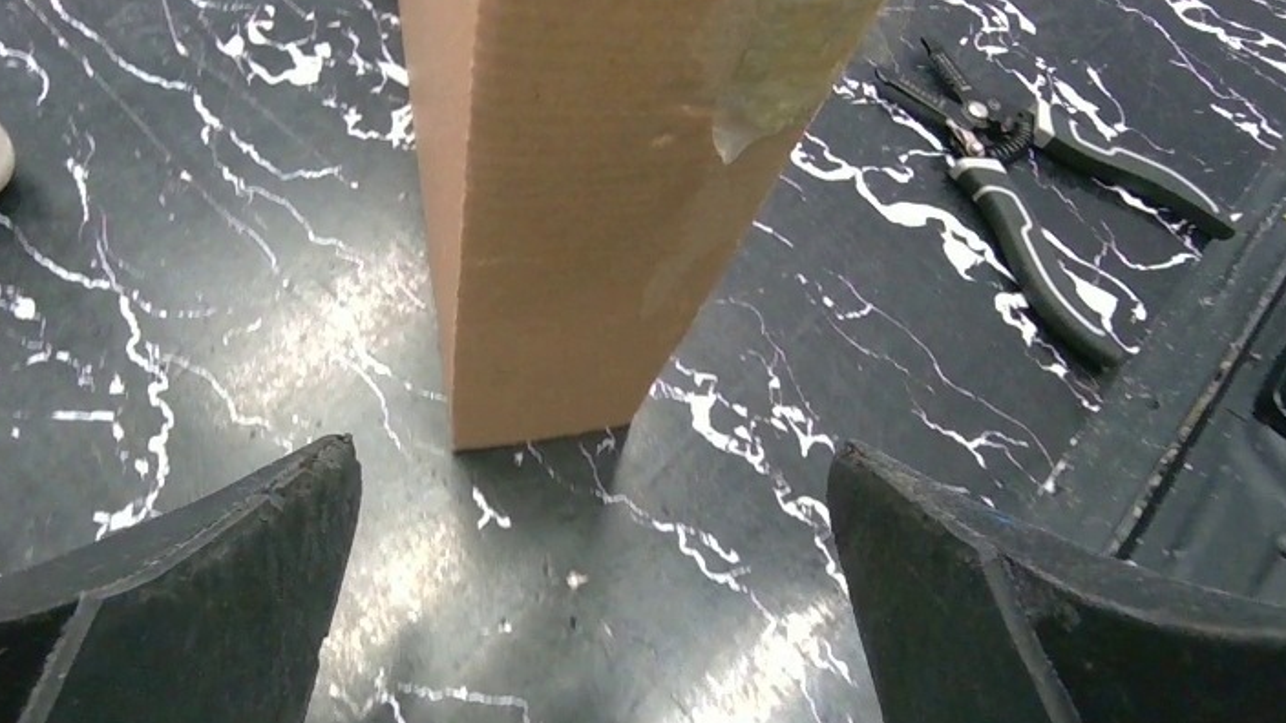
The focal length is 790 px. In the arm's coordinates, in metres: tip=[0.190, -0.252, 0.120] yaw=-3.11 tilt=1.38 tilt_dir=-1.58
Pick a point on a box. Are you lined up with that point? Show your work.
Box: pixel (632, 44)
Spot straight below the gripper: (538, 584)
Gap right in the picture ~ -0.004 m
Gap up in the picture ~ 0.040 m
Picture right, in the arm's axes = (cos(yaw), sin(yaw)) = (cos(-3.11), sin(-3.11)) = (-1.000, -0.032)
Picture up, in the arm's axes = (-sin(yaw), cos(yaw)) = (0.032, -1.000)
Move = gap right * picture right + gap up * picture up = -0.004 * (-1.000, -0.032) + 0.040 * (0.032, -1.000) = (0.005, -0.040) m
Goal = tip + move = (0.190, -0.252) + (0.005, -0.040) = (0.195, -0.292) m
Distance to move = sqrt(0.005**2 + (-0.040)**2) = 0.040 m
Lined up (within 0.02 m)? 0.040 >= 0.02, so no
